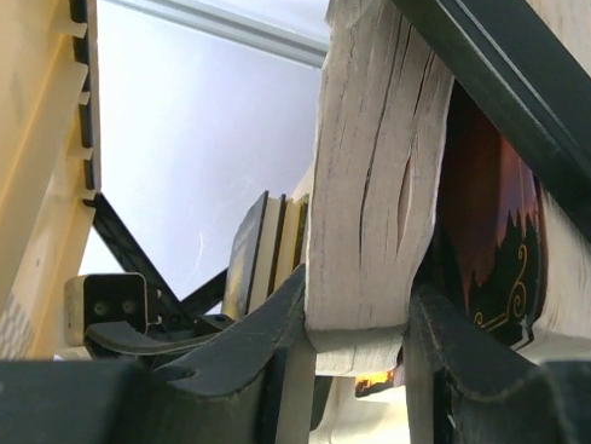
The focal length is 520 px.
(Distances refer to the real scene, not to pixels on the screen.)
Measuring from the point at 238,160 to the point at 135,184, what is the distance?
0.454ft

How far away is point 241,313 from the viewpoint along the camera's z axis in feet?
1.361

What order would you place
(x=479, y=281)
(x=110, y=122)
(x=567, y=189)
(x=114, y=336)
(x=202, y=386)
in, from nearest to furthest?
(x=202, y=386)
(x=567, y=189)
(x=479, y=281)
(x=114, y=336)
(x=110, y=122)

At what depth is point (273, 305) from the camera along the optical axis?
111 millimetres

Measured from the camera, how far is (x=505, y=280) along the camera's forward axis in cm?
11.9

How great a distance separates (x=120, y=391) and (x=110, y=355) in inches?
10.26

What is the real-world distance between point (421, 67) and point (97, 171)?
44.0 cm

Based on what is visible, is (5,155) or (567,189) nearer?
(567,189)

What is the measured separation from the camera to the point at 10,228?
306mm

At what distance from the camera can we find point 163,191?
73.8 cm

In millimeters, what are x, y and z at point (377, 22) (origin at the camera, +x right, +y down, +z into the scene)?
(19, -47, 120)

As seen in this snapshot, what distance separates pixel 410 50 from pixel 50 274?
1.449 feet

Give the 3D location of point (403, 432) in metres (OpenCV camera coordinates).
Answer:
(0.048, 0.094, 0.230)

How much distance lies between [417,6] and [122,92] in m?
0.663

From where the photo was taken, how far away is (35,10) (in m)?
0.283

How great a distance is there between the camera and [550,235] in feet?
0.358

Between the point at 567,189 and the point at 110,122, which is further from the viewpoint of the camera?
the point at 110,122

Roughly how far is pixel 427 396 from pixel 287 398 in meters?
0.022

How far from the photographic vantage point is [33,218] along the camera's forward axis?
0.314 metres

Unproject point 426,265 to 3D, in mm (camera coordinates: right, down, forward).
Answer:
(31, 10, 120)

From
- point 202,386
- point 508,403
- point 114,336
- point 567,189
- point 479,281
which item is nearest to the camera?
point 508,403

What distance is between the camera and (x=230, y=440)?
5.4cm

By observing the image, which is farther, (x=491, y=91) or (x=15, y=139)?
(x=15, y=139)
